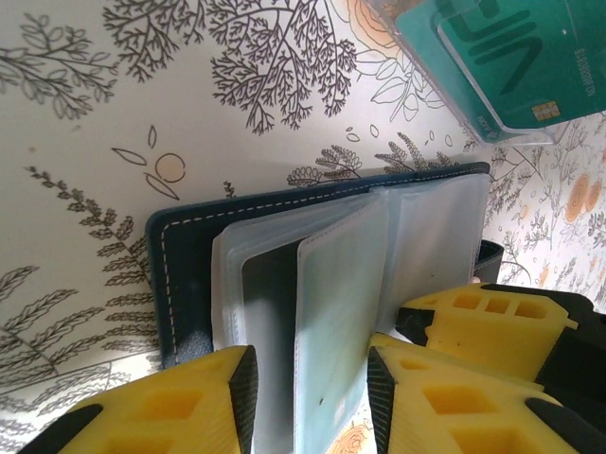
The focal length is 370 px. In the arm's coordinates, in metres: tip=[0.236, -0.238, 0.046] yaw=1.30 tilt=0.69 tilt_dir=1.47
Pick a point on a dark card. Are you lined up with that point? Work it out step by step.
Dark card: pixel (270, 303)
Where the gripper would land if lowered straight down: (266, 324)
Error right in the picture ≈ 0.001 m
Error up in the picture ≈ 0.007 m
Picture right, in the arm's axes = (cos(yaw), sin(yaw)) = (cos(1.30), sin(1.30)) = (0.267, 0.964)
Picture up, in the arm's axes = (-sin(yaw), cos(yaw)) = (-0.964, 0.267)
Move = error right · picture right + error up · picture up = 0.001 · (0.267, 0.964) + 0.007 · (-0.964, 0.267) = (-0.006, 0.003) m
New position = tip + move = (0.236, -0.238) + (-0.006, 0.003) = (0.230, -0.235) m
Length of the move = √((-0.006)² + 0.003²) = 0.007 m
Lined up (within 0.02 m)? 0.007 < 0.02, so yes
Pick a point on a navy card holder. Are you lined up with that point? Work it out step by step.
Navy card holder: pixel (181, 274)
Where the gripper would land if lowered straight down: (266, 324)
Error right in the picture ≈ -0.021 m
Error up in the picture ≈ 0.021 m
Picture right, in the arm's axes = (cos(yaw), sin(yaw)) = (cos(1.30), sin(1.30)) = (0.267, 0.964)
Picture up, in the arm's axes = (-sin(yaw), cos(yaw)) = (-0.964, 0.267)
Move = error right · picture right + error up · picture up = -0.021 · (0.267, 0.964) + 0.021 · (-0.964, 0.267) = (-0.026, -0.015) m
New position = tip + move = (0.236, -0.238) + (-0.026, -0.015) = (0.210, -0.253) m
Length of the move = √((-0.026)² + (-0.015)²) = 0.030 m
Lined up (within 0.02 m)? 0.030 ≥ 0.02, so no
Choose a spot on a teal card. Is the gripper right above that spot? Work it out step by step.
Teal card: pixel (502, 66)
Where the gripper would land if lowered straight down: (266, 324)
Error right in the picture ≈ 0.088 m
Error up in the picture ≈ 0.072 m
Picture right, in the arm's axes = (cos(yaw), sin(yaw)) = (cos(1.30), sin(1.30)) = (0.267, 0.964)
Picture up, in the arm's axes = (-sin(yaw), cos(yaw)) = (-0.964, 0.267)
Move = error right · picture right + error up · picture up = 0.088 · (0.267, 0.964) + 0.072 · (-0.964, 0.267) = (-0.046, 0.104) m
New position = tip + move = (0.236, -0.238) + (-0.046, 0.104) = (0.190, -0.134) m
Length of the move = √((-0.046)² + 0.104²) = 0.114 m
Lined up (within 0.02 m)? 0.114 ≥ 0.02, so no
